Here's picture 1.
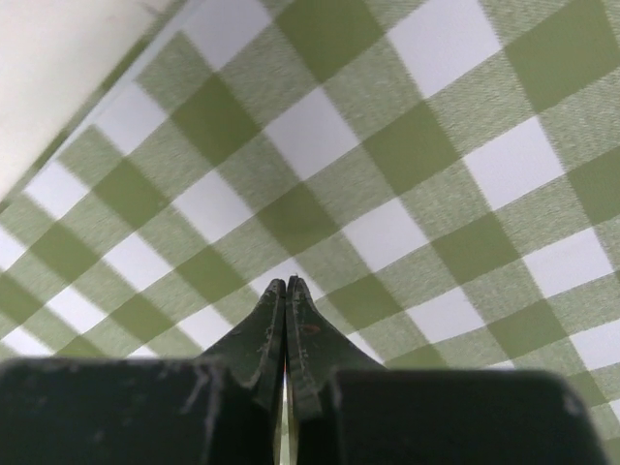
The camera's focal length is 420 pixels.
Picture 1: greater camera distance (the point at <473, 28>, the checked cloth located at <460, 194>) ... The checked cloth located at <460, 194>
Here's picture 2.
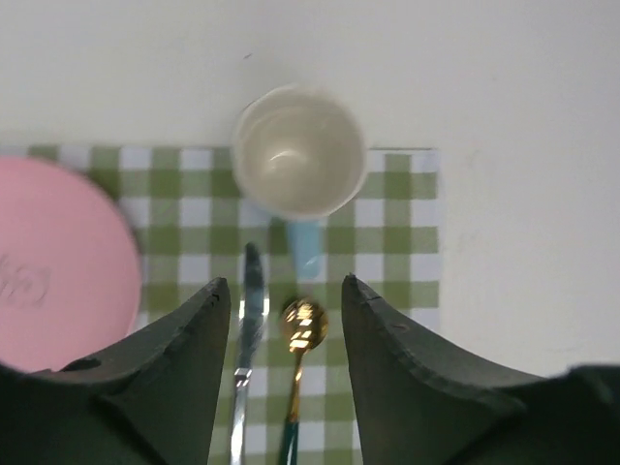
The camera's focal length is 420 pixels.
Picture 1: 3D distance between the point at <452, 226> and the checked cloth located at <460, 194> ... 1.3 centimetres
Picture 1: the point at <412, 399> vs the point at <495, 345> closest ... The point at <412, 399>
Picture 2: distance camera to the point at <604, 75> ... 40.6 centimetres
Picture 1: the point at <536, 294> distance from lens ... 16.9 centimetres
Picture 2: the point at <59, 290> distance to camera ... 31.6 centimetres
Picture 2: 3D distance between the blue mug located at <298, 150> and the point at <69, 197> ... 18.3 centimetres
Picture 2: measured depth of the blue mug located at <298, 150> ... 35.0 centimetres
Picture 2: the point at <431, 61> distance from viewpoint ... 38.5 centimetres
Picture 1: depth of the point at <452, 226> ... 15.7 centimetres
